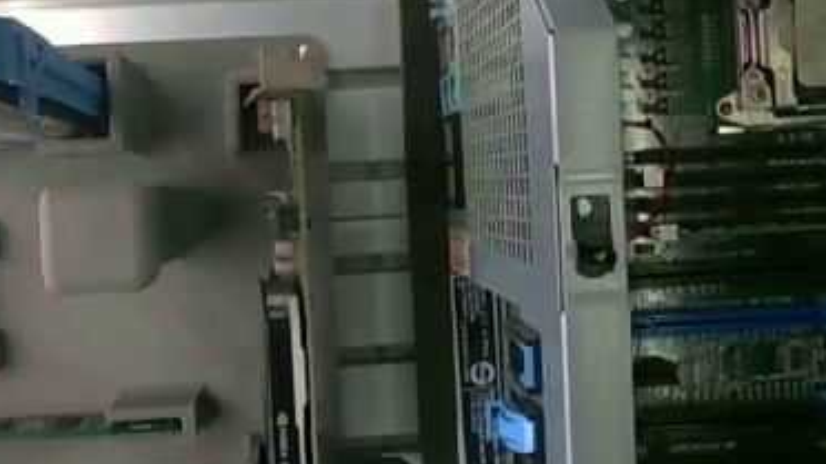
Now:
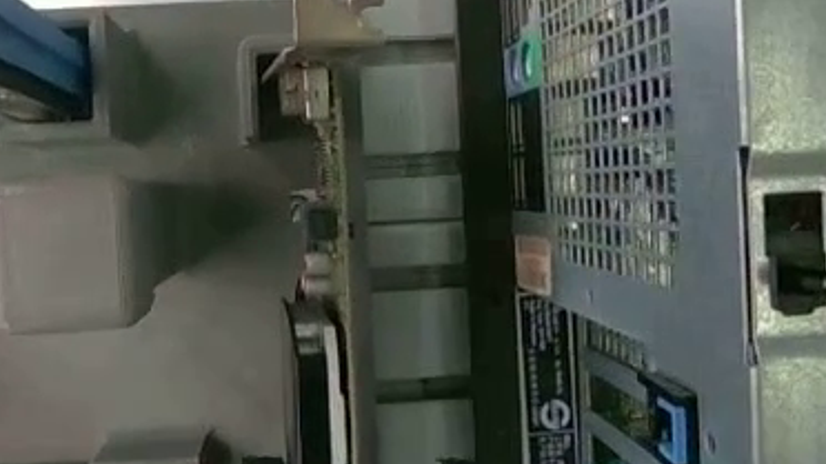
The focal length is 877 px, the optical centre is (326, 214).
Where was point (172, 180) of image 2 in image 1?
[172, 184]
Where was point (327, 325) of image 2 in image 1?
[292, 295]
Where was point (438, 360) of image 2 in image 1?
[390, 331]
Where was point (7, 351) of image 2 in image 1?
[39, 323]
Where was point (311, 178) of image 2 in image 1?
[283, 182]
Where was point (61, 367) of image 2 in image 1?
[82, 335]
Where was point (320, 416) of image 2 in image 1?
[285, 365]
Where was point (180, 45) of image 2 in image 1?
[179, 74]
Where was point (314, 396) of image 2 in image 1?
[280, 350]
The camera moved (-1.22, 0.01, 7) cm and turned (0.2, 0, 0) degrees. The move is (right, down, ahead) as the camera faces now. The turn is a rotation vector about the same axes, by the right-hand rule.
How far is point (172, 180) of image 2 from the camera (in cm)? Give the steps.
Same point in image 1: (172, 184)
Lens distortion: small
Corrected for the turn = (172, 184) rotated by (-0.2, 0, 0) degrees = (172, 187)
Parallax in y = 187 - 180 = 7 px, too small to triangulate
Depth ≈ 30.1 cm
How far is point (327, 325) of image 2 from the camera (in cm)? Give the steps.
Same point in image 1: (292, 295)
Lens distortion: small
Corrected for the turn = (292, 295) rotated by (-0.2, 0, 0) degrees = (292, 298)
Parallax in x = 292 - 327 = -35 px
Pixels from centre = 292 - 326 = -34 px
Depth = (focal length · move right - pixels from centre · move ahead) / parallax = (877 · (-1.22) - (-34) · 7) / (-35) = (-1069.94 - (-238)) / (-35) = -831.94 / (-35) = 23.8 cm
